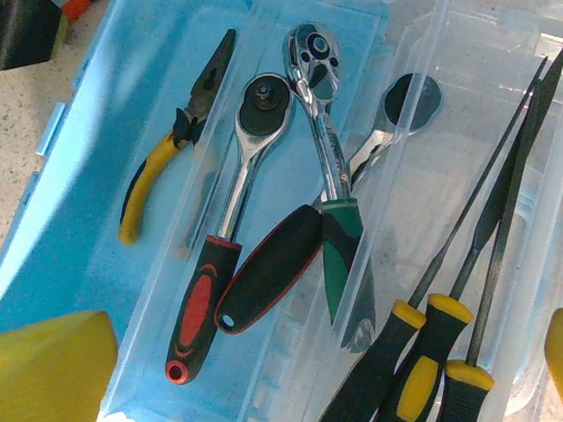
If the red-and-black handle at [193, 311] slid a bit leftward in the camera's view, would the room between it and the gripper become smaller or larger?
larger
Splitting the photo into two halves along a vertical line through the gripper, is the red-and-black handle at [193, 311] found in the right or left part?
left
